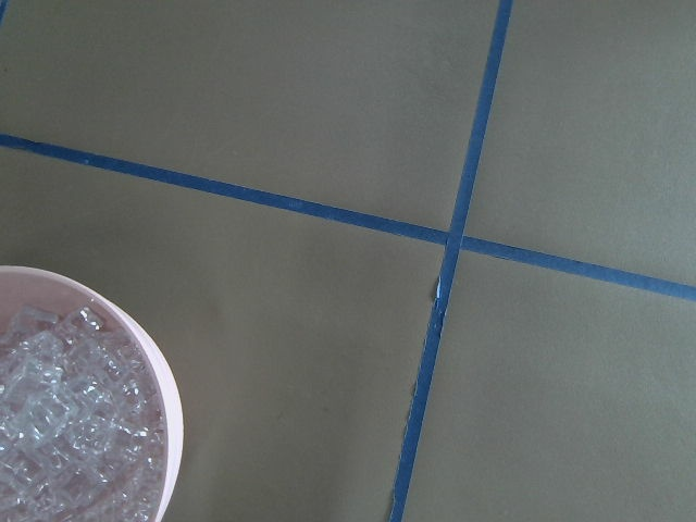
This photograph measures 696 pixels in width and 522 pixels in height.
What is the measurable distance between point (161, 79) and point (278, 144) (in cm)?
11.0

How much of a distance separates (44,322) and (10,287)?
36mm

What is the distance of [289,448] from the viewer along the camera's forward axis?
1.157ft

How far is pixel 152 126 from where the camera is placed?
39.5 centimetres

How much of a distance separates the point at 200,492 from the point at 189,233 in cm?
18.5

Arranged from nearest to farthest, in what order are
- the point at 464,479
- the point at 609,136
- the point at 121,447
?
the point at 121,447 < the point at 464,479 < the point at 609,136

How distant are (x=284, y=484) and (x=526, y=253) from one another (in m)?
0.237

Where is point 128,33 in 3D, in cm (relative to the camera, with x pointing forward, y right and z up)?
(40.8, -17.9, 18.4)

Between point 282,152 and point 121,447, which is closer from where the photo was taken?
point 121,447

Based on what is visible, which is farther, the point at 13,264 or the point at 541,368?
the point at 13,264

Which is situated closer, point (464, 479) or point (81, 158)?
point (464, 479)

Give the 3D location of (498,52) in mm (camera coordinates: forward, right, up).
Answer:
(392, 116, 161)

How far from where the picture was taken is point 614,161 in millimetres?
374

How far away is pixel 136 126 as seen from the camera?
1.297 feet

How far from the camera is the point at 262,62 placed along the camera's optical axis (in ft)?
1.309

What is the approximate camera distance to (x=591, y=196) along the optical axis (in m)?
0.371

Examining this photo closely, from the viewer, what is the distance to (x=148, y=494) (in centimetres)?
30.3

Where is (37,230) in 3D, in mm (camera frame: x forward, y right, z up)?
(386, -240, 23)

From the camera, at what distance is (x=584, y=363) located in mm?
353

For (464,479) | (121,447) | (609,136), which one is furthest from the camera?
(609,136)

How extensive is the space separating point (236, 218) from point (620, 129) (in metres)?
0.297

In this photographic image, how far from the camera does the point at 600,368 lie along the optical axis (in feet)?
1.155

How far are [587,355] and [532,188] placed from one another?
0.412 feet
